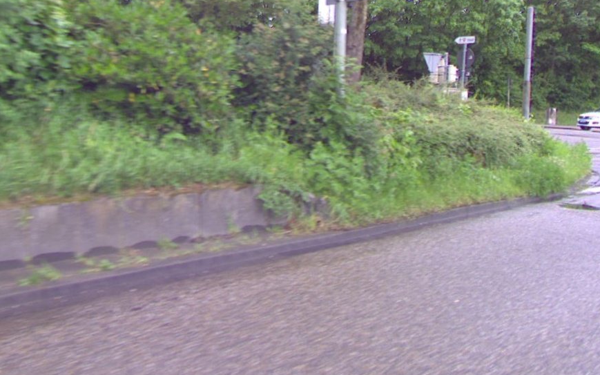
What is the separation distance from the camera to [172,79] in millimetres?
7359

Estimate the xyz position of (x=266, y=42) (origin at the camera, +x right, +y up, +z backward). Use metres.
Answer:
(-0.45, 1.89, -9.27)

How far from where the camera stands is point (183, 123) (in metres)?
7.86

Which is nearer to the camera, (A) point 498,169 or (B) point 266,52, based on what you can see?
(B) point 266,52

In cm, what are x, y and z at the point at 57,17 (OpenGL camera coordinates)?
(-264, 178, -706)

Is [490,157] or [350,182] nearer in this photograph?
[350,182]

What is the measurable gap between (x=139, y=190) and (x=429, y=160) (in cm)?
574

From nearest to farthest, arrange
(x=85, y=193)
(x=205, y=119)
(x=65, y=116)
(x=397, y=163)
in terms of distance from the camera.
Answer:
(x=85, y=193), (x=65, y=116), (x=205, y=119), (x=397, y=163)

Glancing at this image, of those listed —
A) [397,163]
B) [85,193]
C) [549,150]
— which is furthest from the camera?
[549,150]

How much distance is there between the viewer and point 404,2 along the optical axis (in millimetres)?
47693

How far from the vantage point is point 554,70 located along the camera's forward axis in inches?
2212

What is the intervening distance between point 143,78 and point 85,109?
72 cm

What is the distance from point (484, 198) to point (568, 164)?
459 centimetres

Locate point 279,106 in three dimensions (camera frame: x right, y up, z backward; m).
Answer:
(-0.27, 1.03, -9.10)

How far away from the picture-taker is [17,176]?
18.4ft

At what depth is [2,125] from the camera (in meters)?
6.25

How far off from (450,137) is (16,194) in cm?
753

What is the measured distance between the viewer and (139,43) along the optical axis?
7.16 meters

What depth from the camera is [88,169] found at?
6.10 meters

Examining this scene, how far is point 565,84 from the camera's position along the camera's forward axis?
56662mm

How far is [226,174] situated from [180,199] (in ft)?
2.61

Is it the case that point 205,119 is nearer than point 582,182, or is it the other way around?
point 205,119

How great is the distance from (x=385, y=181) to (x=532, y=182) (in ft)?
11.9
